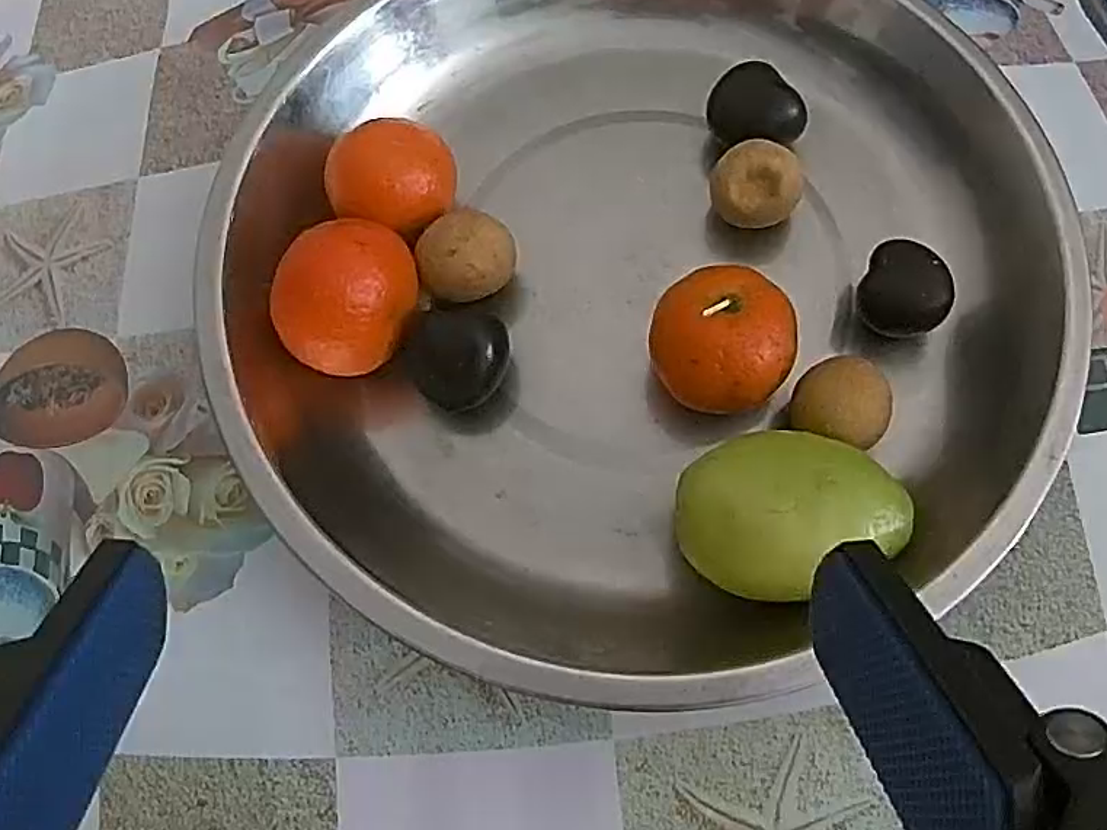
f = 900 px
How far would I have to move to get from the green fruit at column 764, row 506 to the small tan fruit at column 757, row 185 in a straight line? Tell me briefly.
=> About 0.092 metres, straight-line.
Does the small tan fruit at column 757, row 185 or the green fruit at column 764, row 506 sit farther from the camera? Answer in a sentence.
=> My answer is the small tan fruit.
the orange at column 723, row 336 how wide
Tell me briefly.
=> Around 0.036 metres, I'd say.
